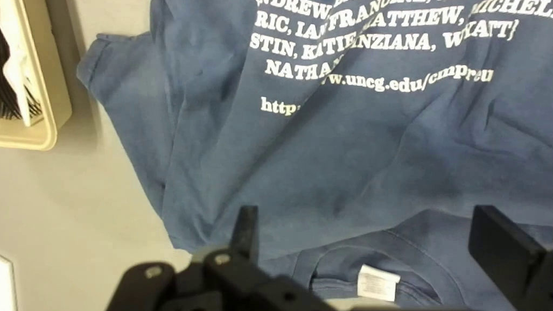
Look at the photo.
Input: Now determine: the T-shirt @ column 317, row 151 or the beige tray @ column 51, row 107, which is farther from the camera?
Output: beige tray
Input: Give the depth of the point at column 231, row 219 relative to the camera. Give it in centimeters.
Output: 40.0
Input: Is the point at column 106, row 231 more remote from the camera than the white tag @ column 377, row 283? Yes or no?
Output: Yes
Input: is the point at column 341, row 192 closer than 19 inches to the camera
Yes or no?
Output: Yes
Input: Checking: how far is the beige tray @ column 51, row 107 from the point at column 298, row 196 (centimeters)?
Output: 26.4
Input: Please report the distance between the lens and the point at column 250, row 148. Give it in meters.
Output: 0.354
